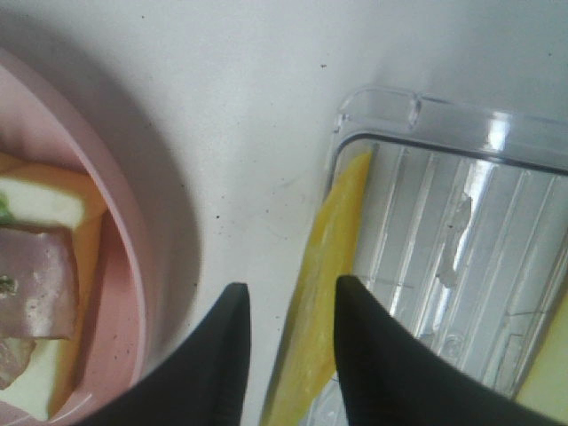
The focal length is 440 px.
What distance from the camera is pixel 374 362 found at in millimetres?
79

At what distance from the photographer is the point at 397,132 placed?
0.550 ft

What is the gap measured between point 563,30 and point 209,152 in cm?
13.3

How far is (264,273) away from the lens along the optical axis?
19.1 cm

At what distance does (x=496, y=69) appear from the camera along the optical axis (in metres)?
0.158

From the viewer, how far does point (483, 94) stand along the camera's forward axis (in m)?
0.160

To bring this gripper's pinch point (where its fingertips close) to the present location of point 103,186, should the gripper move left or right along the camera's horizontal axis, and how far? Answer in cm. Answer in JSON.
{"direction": "left", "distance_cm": 6.1}

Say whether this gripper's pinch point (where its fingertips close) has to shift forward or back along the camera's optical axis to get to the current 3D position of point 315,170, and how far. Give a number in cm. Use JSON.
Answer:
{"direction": "forward", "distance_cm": 5.5}

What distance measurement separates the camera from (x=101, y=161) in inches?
6.19

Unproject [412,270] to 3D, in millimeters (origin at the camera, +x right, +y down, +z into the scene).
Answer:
(53, 30, 182)

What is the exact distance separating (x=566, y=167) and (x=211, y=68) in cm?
13.7

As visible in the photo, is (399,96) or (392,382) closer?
(392,382)

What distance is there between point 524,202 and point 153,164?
0.146 metres

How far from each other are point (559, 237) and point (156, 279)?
0.164m

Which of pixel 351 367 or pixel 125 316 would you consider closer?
pixel 351 367

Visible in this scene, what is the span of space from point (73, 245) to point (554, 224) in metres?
0.182

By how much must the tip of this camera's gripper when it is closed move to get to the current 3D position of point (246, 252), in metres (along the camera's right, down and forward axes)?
(-0.016, -0.007, 0.069)

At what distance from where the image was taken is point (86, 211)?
0.550ft

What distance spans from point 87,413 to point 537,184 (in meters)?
0.217

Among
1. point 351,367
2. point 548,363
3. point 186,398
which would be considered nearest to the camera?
point 186,398

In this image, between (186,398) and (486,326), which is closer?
(186,398)

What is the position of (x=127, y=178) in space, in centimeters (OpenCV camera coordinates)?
(-6.5, -0.7, 18.6)

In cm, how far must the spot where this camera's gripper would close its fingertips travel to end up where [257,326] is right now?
8.3

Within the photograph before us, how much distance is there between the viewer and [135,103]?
0.176 metres

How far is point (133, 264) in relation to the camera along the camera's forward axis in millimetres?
158

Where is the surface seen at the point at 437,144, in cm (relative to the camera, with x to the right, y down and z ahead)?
(5.8, -2.0, 16.7)

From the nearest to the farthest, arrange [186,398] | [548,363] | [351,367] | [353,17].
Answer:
[186,398], [351,367], [353,17], [548,363]
